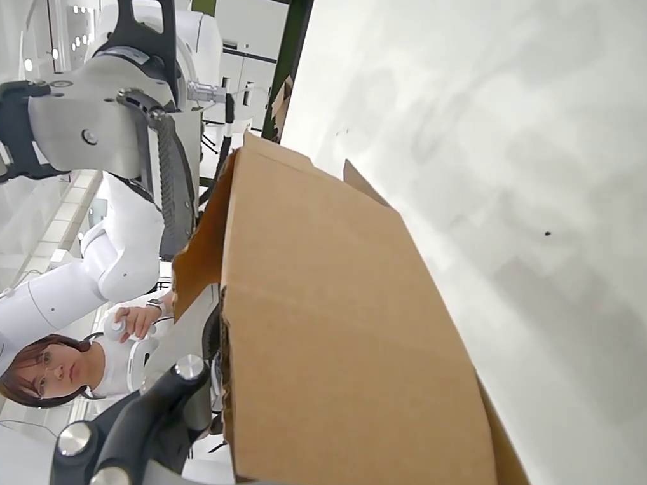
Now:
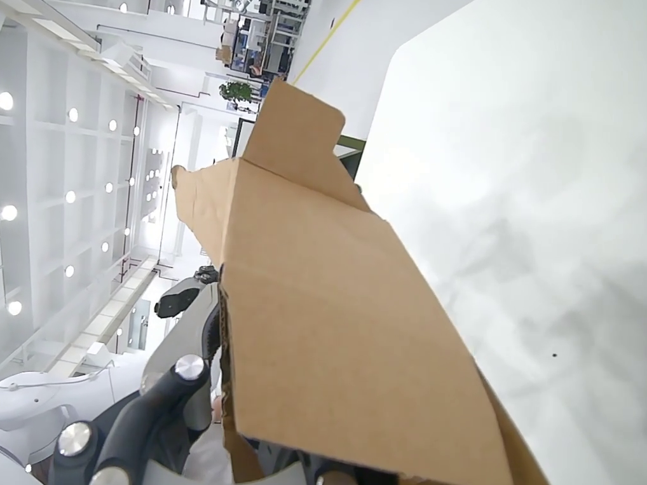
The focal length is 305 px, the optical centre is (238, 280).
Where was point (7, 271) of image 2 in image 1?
out of view
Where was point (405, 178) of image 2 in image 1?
[375, 1]
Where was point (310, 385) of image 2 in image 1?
moved
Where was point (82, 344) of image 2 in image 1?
[43, 253]
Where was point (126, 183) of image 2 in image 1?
[49, 56]
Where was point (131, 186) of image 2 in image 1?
[56, 60]
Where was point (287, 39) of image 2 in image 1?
out of view
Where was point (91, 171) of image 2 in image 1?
[1, 46]
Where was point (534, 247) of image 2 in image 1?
[549, 87]
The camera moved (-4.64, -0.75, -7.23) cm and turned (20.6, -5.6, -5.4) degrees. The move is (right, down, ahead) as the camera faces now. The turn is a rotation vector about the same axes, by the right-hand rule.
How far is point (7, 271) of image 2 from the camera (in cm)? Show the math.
In image 1: out of view, so can't triangulate
Depth ≈ 433.7 cm
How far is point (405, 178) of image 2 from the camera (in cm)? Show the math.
In image 1: (375, 1)
Lens distortion: too large to triangulate
Depth ≈ 42.1 cm
